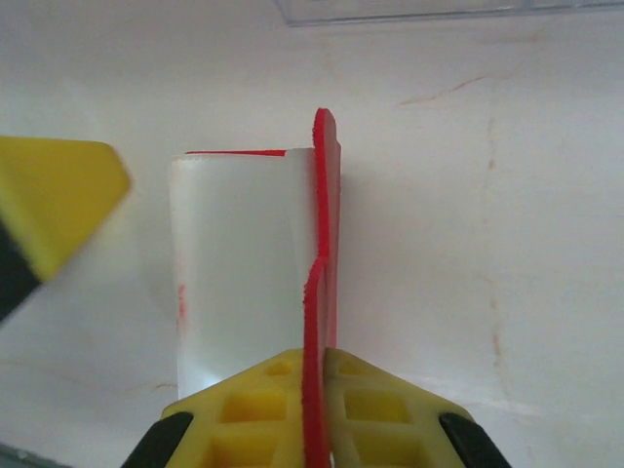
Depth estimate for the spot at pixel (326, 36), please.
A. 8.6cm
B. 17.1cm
B
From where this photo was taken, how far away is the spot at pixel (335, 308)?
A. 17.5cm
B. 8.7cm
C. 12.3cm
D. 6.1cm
A
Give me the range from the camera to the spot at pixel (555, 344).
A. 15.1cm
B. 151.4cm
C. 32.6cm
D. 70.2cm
A
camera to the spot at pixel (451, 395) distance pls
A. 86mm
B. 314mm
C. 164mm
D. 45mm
C
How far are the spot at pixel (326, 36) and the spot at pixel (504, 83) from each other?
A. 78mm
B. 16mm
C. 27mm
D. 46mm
A
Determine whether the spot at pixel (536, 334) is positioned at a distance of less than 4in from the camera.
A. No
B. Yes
A
